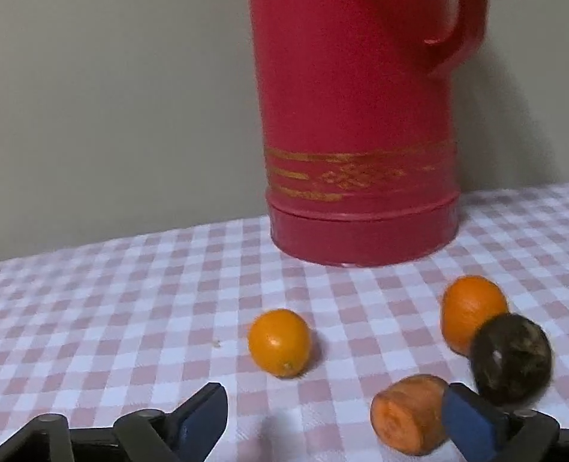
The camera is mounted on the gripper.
Prompt: Of the surface at (x=45, y=399) and the surface at (x=544, y=106), which is a longer way from the camera?
Response: the surface at (x=544, y=106)

Prompt: Of the surface at (x=315, y=141) and the surface at (x=369, y=352), which is a longer way from the camera?
Response: the surface at (x=315, y=141)

Prompt: Of the surface at (x=445, y=281) and the surface at (x=258, y=270), which is a longer way from the camera?
Response: the surface at (x=258, y=270)

Prompt: How far does the surface at (x=261, y=186) lie from the point of view of this shot? Roughly is fine.
Response: 44 cm

Prompt: Please determine how far apart the surface at (x=544, y=106) and the surface at (x=258, y=270) are. Roughly is fine.
Response: 35 cm

